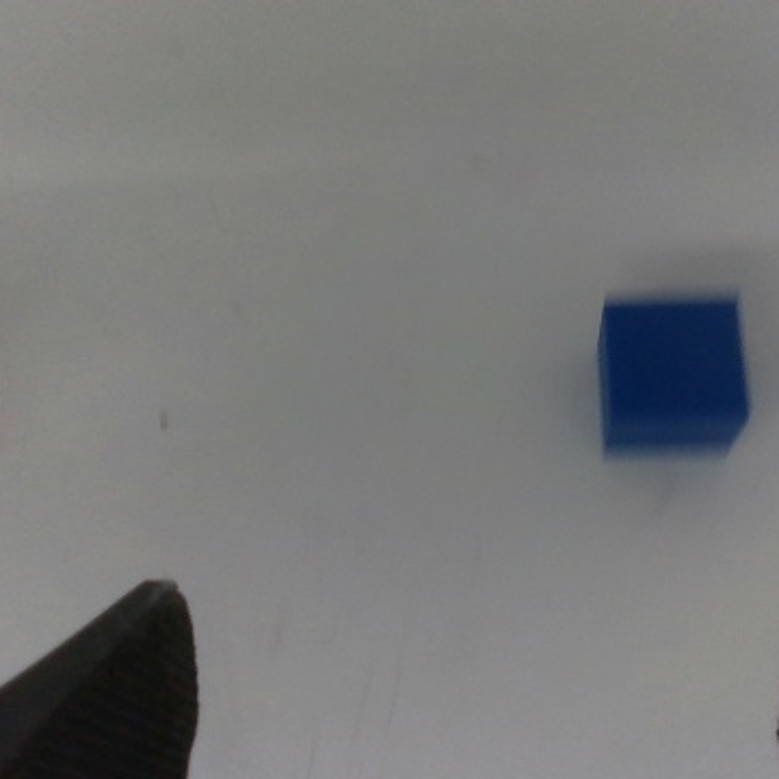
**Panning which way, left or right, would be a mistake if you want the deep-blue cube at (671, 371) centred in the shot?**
left

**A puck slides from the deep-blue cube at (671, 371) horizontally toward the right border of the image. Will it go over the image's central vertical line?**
no

